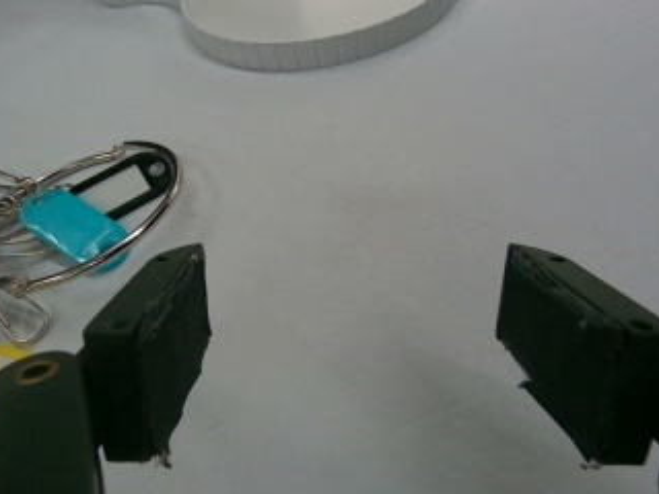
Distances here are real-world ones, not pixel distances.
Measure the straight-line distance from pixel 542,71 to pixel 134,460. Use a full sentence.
Taking depth into account, pixel 542,71 and pixel 134,460 are 21.7 cm apart.

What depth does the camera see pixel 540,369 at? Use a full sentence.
The camera sees pixel 540,369 at a depth of 8.4 cm.

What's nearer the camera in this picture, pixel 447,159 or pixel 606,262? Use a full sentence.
Looking at pixel 447,159 and pixel 606,262, what sits nearer the lens is pixel 606,262.

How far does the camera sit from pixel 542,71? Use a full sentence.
The estimated depth of pixel 542,71 from the camera is 20.4 cm.

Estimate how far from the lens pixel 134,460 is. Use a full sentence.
Along the camera's viewing axis, pixel 134,460 is 6.7 cm out.

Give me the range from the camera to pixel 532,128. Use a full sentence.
The camera sees pixel 532,128 at a depth of 18.4 cm.

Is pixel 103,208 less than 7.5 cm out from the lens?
No

